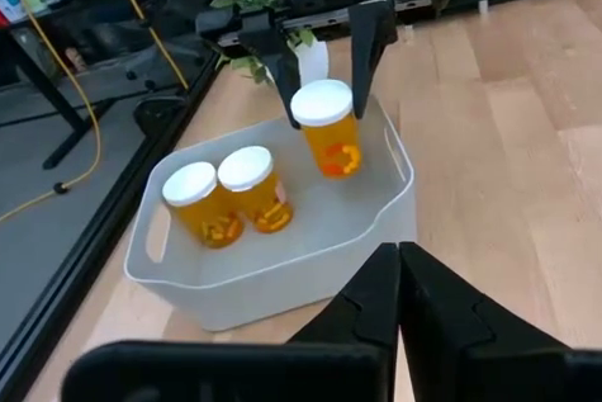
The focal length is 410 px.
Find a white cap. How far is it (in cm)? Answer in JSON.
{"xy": [322, 99], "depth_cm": 30.1}
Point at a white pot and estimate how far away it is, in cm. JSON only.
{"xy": [313, 53], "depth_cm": 49.0}
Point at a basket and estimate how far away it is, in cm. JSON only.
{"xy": [237, 283], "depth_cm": 25.9}
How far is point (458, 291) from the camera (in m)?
0.076
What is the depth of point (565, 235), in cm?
28.5
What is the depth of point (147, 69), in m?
2.972
